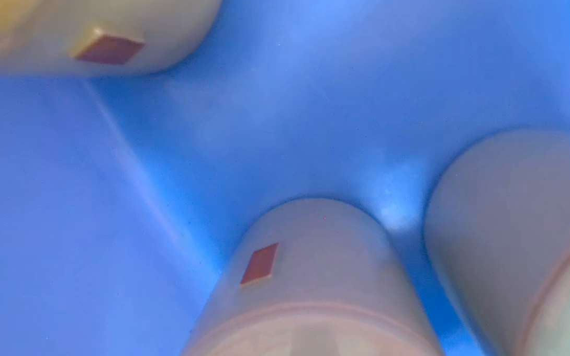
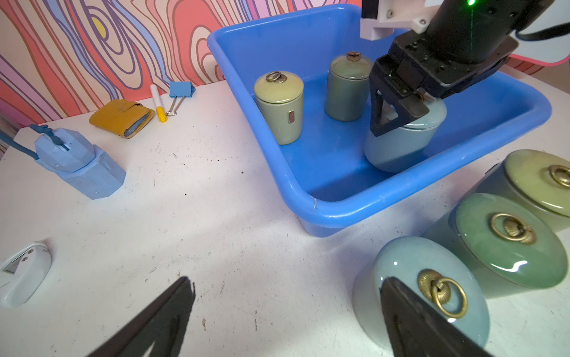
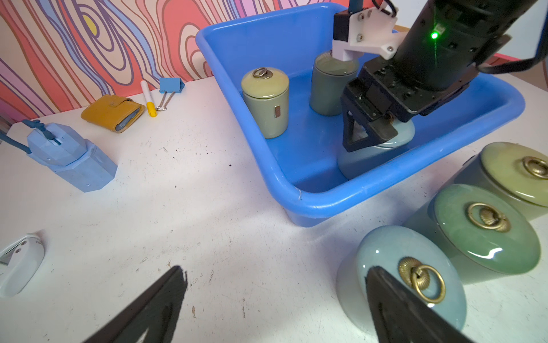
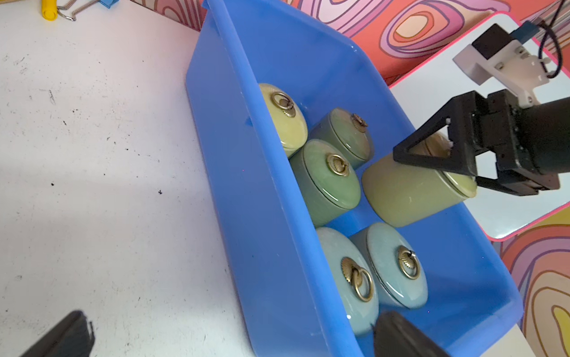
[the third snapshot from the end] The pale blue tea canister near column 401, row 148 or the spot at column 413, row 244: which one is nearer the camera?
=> The spot at column 413, row 244
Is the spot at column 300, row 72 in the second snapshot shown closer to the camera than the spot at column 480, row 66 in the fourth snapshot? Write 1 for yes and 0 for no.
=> 0
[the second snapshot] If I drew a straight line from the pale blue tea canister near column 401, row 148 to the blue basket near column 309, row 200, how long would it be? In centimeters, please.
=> About 17.9 cm
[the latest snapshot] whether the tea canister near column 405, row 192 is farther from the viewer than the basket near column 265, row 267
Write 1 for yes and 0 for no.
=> 1
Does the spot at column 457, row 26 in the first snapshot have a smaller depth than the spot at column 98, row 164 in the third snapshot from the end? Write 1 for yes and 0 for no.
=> 1
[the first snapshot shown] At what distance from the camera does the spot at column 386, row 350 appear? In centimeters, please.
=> About 7.1 cm
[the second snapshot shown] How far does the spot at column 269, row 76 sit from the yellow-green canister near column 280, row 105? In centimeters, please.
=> About 5.1 cm
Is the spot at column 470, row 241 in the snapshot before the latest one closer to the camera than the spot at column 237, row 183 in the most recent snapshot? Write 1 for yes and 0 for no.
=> 1
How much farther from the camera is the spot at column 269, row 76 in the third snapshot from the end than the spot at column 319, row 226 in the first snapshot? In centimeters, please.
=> 18.8 cm
